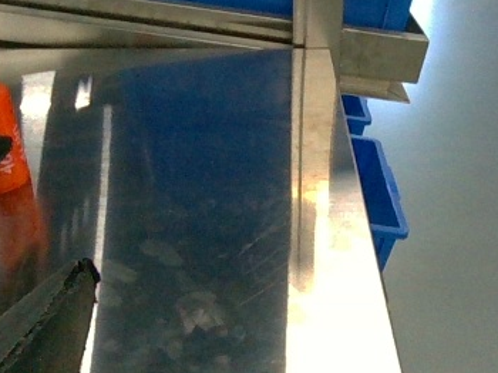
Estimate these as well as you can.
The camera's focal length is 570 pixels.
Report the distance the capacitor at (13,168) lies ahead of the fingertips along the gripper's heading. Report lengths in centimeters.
approx. 31.5 centimeters

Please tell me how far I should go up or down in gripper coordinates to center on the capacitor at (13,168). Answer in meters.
down: 0.179 meters

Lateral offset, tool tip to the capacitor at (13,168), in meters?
left: 0.226 meters

